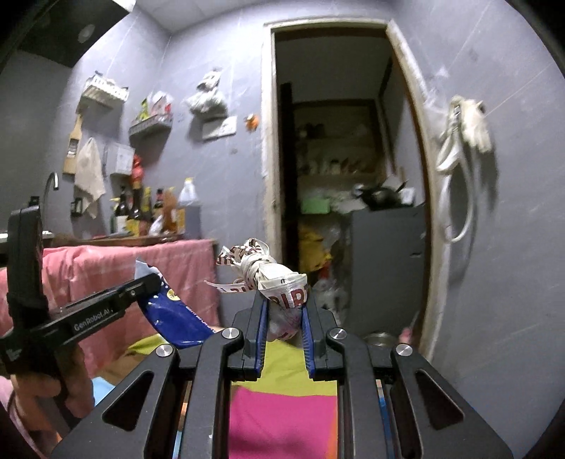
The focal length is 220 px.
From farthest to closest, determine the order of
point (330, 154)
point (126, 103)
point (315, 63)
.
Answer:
point (330, 154), point (315, 63), point (126, 103)

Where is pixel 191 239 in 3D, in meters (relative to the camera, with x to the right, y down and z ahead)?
(-0.327, 0.017, 0.752)

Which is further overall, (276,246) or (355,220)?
(355,220)

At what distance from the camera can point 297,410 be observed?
9.95 inches

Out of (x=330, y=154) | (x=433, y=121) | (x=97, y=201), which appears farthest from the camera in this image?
(x=330, y=154)

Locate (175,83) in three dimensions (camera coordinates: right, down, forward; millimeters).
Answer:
(-614, -894, 932)

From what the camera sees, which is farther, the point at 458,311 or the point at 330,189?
the point at 330,189

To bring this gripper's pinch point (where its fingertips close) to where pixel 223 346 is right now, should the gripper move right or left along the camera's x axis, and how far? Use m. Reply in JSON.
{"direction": "left", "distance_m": 0.021}

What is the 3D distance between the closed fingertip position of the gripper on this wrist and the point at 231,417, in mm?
273

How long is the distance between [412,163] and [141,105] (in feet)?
5.87

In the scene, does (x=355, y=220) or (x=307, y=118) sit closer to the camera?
(x=355, y=220)

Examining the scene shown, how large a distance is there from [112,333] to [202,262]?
43.2cm

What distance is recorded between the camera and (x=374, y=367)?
0.06m

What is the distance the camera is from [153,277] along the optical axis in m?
0.17

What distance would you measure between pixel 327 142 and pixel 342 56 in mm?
926

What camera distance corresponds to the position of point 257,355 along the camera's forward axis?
0.07 m

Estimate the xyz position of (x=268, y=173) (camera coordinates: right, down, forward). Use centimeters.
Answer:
(-4.9, -25.0, 85.2)

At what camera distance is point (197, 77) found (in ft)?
2.94

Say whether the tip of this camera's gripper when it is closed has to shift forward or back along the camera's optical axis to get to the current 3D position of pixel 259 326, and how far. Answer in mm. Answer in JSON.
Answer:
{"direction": "back", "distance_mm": 45}

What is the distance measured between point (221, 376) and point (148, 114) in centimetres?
124.5

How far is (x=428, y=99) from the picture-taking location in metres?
0.63

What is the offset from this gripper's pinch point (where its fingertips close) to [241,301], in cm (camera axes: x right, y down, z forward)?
(-16.7, 24.7, 75.9)

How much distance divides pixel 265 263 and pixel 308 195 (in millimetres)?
1985

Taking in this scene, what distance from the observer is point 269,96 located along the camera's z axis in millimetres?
828

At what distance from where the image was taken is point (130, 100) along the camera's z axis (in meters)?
0.83

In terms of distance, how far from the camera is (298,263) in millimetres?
1589

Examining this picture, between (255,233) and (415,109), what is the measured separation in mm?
935
